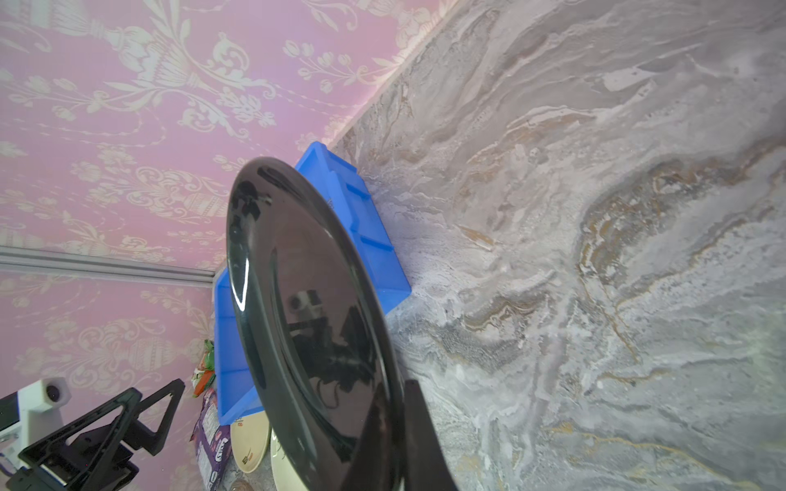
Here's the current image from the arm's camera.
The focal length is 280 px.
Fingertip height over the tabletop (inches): 8.3
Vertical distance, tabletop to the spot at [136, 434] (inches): 7.6
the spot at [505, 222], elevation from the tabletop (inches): 0.0
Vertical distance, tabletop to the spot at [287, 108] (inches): 3.6
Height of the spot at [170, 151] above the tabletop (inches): 8.2
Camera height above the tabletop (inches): 11.5
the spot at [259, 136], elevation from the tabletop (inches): 4.0
